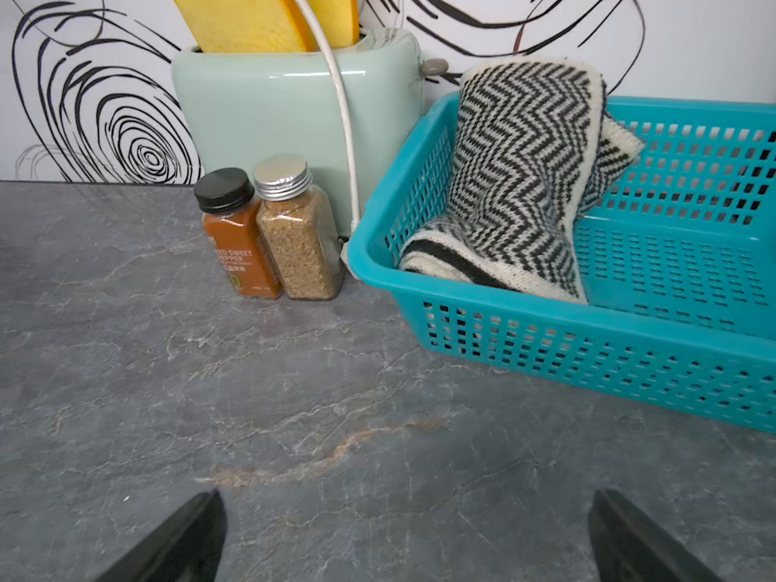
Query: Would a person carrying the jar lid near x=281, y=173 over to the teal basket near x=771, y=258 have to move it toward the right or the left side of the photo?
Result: Right.
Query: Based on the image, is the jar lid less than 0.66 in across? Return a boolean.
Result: False
